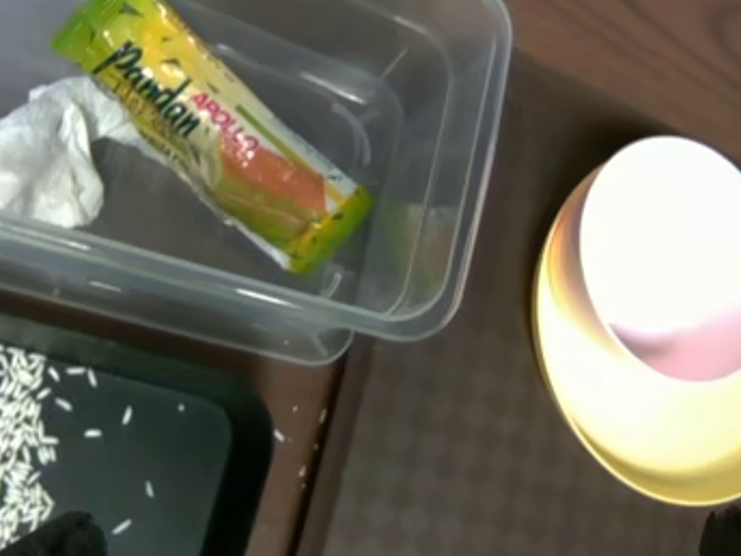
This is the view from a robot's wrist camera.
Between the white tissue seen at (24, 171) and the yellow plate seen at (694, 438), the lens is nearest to the white tissue.
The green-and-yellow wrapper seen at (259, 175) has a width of four centimetres.
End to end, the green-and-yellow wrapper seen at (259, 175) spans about thirteen centimetres.
